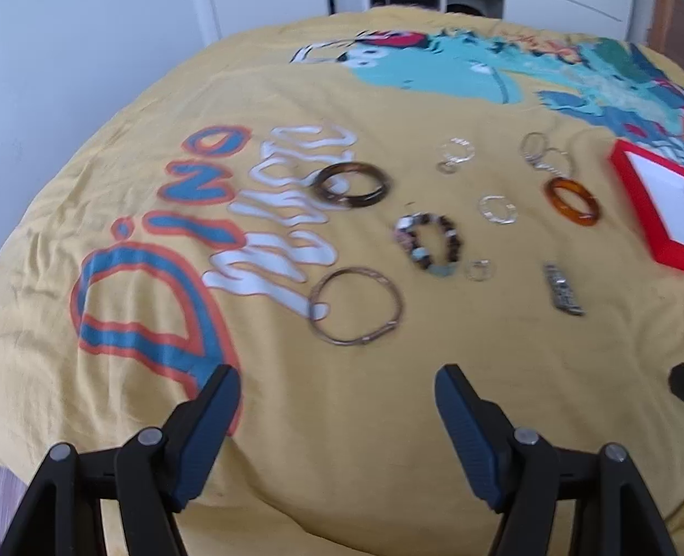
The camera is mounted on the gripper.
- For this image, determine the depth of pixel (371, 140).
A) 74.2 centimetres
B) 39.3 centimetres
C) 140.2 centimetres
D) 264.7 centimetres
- B
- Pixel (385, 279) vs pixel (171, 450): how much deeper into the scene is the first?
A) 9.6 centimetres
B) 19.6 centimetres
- B
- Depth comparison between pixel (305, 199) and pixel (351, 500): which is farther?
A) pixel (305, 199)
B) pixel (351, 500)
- A
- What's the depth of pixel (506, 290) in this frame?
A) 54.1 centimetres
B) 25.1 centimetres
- B
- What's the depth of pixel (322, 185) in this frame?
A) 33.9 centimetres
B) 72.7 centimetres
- A
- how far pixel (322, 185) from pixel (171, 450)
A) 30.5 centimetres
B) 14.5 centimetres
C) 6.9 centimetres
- A
